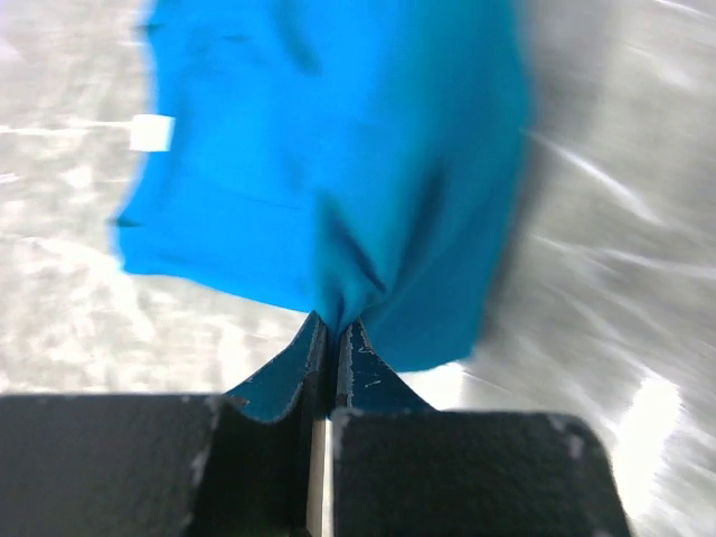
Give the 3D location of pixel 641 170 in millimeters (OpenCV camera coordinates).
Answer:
(129, -46, 196)

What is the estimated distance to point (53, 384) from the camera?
0.369 metres

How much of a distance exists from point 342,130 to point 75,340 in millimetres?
284

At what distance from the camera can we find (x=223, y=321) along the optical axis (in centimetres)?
29.3

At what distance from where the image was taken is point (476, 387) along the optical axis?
22.3 centimetres

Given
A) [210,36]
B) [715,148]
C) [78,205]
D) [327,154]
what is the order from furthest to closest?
[78,205] → [210,36] → [327,154] → [715,148]

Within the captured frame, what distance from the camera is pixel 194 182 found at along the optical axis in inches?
11.90

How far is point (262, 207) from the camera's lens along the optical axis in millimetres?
276

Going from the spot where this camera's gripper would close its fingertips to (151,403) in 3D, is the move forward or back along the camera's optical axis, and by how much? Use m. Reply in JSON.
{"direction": "back", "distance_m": 0.116}

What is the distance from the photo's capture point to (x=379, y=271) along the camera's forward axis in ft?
0.456

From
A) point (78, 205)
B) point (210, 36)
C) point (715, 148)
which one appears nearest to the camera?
point (715, 148)

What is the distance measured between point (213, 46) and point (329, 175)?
0.450 feet

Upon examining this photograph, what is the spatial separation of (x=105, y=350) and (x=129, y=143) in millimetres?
164

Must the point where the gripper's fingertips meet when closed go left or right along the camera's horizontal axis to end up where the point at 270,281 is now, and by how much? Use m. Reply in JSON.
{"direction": "left", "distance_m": 0.047}

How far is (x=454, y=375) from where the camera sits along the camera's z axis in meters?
0.228

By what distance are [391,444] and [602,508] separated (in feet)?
0.048

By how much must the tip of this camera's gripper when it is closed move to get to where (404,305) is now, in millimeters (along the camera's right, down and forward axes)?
(24, -5, 16)

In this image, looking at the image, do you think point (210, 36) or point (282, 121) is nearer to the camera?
point (282, 121)

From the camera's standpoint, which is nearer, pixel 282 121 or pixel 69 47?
pixel 282 121

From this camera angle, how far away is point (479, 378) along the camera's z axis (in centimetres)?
22.2

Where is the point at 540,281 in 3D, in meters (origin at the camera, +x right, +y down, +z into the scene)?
(0.090, 0.005, 0.212)

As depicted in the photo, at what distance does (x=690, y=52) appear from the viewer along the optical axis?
0.624 feet

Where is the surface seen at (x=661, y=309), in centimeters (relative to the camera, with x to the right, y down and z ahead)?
(13.4, 1.7, 19.1)

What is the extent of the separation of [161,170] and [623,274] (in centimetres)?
29.8

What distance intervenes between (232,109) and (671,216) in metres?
0.258

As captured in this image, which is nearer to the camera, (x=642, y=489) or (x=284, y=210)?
(x=642, y=489)

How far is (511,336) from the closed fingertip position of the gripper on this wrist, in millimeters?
108
